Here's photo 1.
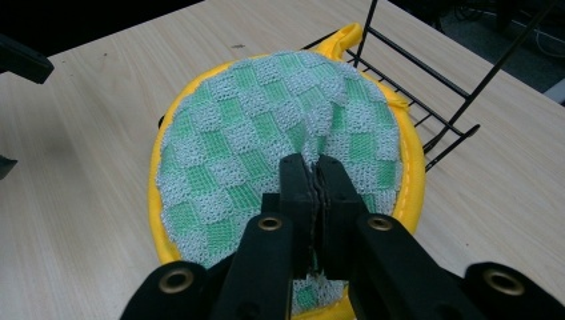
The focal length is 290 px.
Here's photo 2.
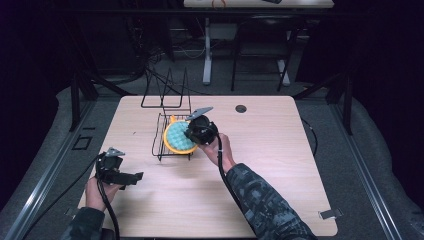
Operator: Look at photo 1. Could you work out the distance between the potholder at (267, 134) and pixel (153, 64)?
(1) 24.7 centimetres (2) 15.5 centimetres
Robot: (1)
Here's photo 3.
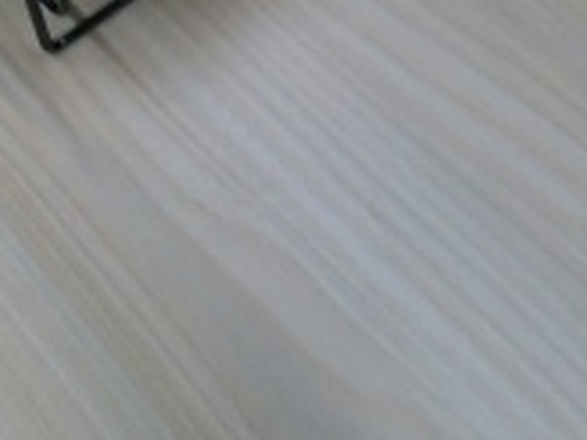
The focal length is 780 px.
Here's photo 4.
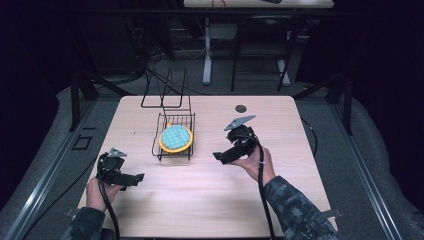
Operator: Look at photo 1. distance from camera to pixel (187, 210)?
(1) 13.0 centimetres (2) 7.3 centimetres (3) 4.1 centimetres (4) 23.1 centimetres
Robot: (1)
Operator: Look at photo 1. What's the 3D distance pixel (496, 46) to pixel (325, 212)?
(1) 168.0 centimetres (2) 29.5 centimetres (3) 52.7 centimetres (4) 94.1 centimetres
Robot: (1)
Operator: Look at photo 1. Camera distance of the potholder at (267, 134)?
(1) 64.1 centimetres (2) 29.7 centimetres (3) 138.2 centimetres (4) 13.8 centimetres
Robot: (4)
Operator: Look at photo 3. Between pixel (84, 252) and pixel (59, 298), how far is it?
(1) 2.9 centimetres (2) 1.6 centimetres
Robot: (2)
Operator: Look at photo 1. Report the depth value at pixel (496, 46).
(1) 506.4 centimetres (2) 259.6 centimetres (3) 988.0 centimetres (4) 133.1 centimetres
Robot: (4)
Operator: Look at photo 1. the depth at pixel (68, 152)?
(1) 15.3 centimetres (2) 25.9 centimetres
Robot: (2)
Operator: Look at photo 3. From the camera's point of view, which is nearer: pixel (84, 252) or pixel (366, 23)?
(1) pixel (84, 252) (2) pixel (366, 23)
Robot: (1)
